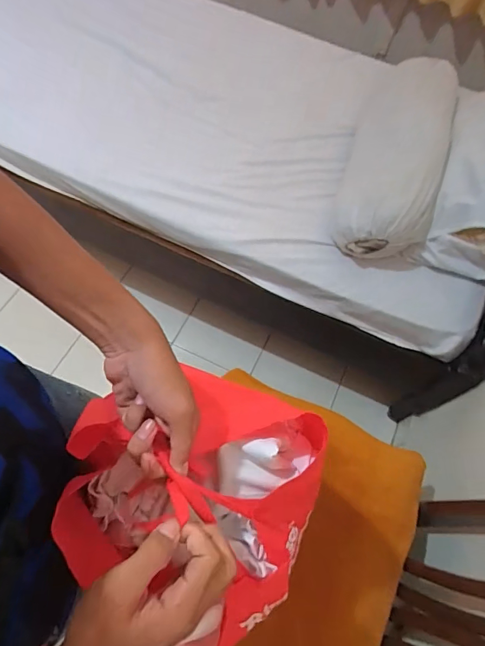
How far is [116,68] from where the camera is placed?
1.358 m

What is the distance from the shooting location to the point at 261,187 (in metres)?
1.172

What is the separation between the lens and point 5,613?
0.311 meters

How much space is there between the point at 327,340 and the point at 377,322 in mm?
186

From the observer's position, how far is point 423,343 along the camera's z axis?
1.047 m

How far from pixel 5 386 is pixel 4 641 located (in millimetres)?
200

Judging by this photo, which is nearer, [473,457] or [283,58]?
[473,457]

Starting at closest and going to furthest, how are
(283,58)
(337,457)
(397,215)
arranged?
(337,457) < (397,215) < (283,58)

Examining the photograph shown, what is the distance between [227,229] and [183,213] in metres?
0.125

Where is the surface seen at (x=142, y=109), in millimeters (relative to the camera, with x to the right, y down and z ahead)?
(-327, -701, 1360)

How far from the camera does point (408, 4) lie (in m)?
1.566

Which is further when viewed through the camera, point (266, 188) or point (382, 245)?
point (266, 188)

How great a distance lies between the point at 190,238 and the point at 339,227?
15.32 inches

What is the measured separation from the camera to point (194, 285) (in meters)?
1.273

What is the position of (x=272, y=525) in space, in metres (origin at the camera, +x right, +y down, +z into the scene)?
(0.030, 0.204, 0.417)

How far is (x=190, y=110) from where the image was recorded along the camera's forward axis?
1.308 m

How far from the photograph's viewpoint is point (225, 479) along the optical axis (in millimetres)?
404

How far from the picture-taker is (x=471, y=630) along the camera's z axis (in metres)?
0.591

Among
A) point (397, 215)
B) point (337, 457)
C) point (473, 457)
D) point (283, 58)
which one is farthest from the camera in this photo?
point (283, 58)

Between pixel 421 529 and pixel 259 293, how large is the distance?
0.679 metres

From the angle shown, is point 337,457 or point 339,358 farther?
point 339,358

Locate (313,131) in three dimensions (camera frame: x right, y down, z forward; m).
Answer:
(0.219, -0.591, 1.279)

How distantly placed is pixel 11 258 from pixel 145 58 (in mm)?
1336
